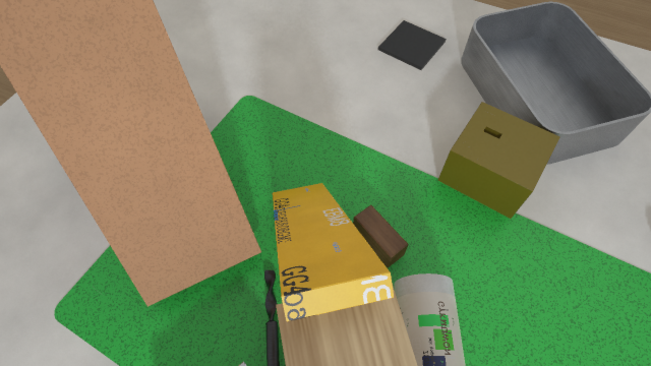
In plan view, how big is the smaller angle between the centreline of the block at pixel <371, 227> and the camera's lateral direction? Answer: 52 deg.
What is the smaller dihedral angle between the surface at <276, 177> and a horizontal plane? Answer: 0 deg.
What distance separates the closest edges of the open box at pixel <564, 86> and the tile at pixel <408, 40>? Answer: 0.03m.
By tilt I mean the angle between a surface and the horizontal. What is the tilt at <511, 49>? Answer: 0 deg.
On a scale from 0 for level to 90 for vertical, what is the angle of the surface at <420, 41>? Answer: 0 deg.
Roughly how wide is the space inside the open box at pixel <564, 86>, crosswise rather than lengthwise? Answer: 0.13m.
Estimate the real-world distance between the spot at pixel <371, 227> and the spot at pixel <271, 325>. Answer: 0.13m.
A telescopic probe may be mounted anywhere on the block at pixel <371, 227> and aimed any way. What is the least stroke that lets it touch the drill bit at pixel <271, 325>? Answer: 0.09m.
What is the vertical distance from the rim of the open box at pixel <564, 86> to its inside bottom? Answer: 0.05m.
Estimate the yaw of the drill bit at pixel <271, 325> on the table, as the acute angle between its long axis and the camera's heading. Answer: 5 deg.
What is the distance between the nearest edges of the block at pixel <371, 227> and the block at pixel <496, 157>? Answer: 0.09m.
